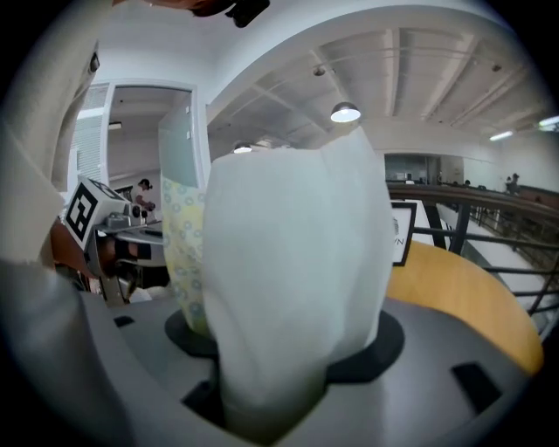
Can you tell how far pixel (286, 117) is from the camera? Round it.
roughly 3.6 m
Let me know the depth of pixel (395, 267). Round it.
roughly 0.3 m
Quick sanity check: pixel (269, 106) more than 5.9 m out from the camera?
no
Is pixel (275, 120) more distant from the camera than 2 m?
yes
Do you think pixel (398, 224) or pixel (272, 136) is closer to the camera?
pixel (398, 224)
